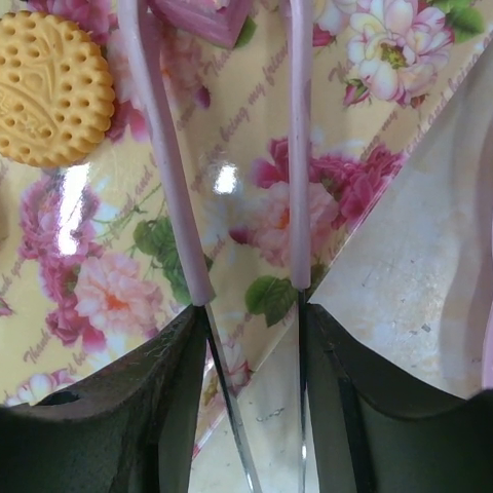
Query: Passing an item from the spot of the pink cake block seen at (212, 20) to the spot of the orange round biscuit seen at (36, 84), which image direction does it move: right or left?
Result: left
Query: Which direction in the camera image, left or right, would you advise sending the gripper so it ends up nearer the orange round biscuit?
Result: left
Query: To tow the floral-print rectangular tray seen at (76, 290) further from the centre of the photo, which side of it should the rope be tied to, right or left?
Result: left
